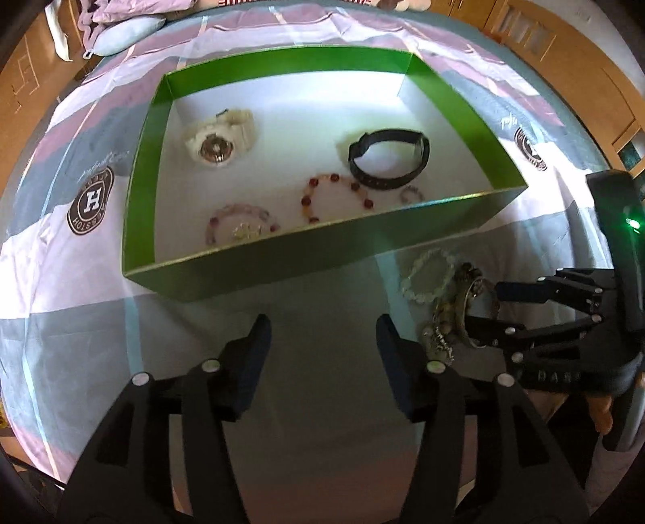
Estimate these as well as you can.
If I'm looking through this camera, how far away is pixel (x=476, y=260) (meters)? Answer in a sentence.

Relative to the camera, pixel (x=476, y=260) sits at a depth of 0.193 meters.

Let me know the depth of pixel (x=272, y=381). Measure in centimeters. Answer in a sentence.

Pixel (x=272, y=381) sits 14.5 centimeters from the camera.

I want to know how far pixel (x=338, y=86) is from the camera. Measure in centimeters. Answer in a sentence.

The distance between the lens and pixel (x=338, y=86) is 23.2 centimeters.

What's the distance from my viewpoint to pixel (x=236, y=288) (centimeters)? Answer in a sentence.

Pixel (x=236, y=288) appears at a camera distance of 15.8 centimeters.

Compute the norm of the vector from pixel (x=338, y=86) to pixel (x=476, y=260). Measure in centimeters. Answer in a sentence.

A string stretched from pixel (x=338, y=86) to pixel (x=476, y=260) would measure 23.3 centimeters.

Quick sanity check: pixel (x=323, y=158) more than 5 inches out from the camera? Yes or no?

yes

